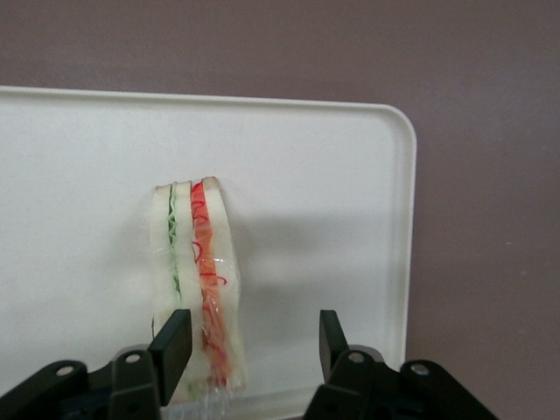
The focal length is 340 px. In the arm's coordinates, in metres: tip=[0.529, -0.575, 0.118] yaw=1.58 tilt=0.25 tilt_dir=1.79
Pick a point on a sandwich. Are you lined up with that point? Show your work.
Sandwich: pixel (197, 281)
Spot straight below the gripper: (242, 289)
Gap right in the picture ~ -0.028 m
Gap up in the picture ~ 0.007 m
Picture right, in the arm's axes = (cos(yaw), sin(yaw)) = (cos(1.58), sin(1.58)) = (-0.009, 1.000)
Picture up, in the arm's axes = (-sin(yaw), cos(yaw)) = (-1.000, -0.009)
Move = gap right * picture right + gap up * picture up = -0.028 * (-0.009, 1.000) + 0.007 * (-1.000, -0.009) = (-0.007, -0.028) m
Goal = tip + move = (0.529, -0.575) + (-0.007, -0.028) = (0.522, -0.603) m
Distance to move = sqrt((-0.007)**2 + (-0.028)**2) = 0.029 m
Lined up (within 0.02 m)? 0.029 >= 0.02, so no
